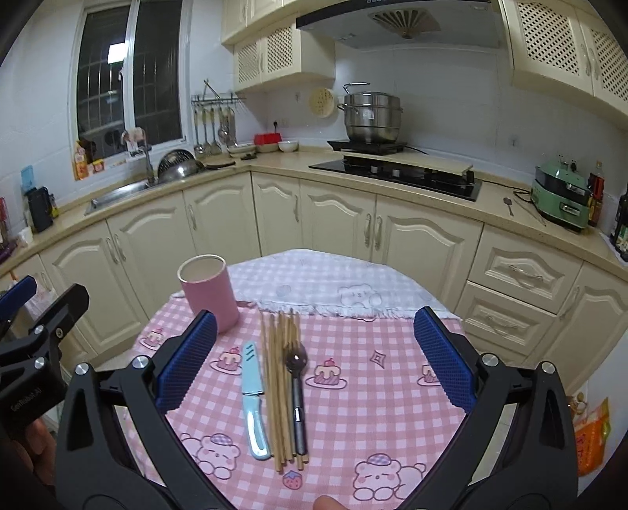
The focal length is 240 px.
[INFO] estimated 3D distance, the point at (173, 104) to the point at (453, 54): 184.3 cm.
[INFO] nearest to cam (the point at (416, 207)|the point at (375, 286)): The point at (375, 286).
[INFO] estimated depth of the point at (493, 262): 64.3 cm.
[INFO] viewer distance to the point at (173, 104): 134.7 cm.
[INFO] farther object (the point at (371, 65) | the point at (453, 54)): The point at (371, 65).
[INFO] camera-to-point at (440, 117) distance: 103.9 cm.
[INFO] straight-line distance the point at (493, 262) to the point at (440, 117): 83.3 cm.
